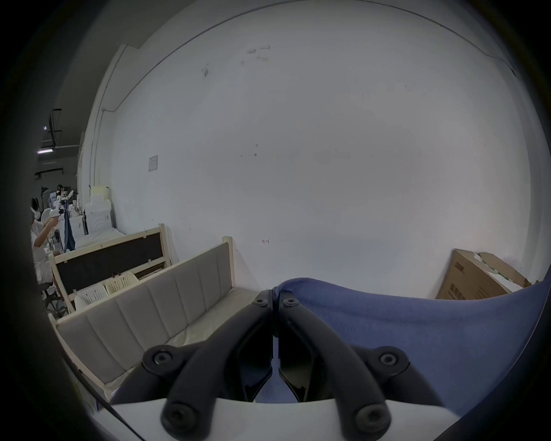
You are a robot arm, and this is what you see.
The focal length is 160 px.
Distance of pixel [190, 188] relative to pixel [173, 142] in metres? Somewhere around 0.526 m.
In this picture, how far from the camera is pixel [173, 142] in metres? 1.207 m from the camera.
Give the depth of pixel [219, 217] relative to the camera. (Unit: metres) 1.127 m from the camera.
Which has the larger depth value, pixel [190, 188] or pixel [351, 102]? Farther: pixel [190, 188]
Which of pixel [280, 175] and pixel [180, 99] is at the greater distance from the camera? pixel [180, 99]
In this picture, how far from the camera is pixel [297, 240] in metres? I'd say 0.954 m.
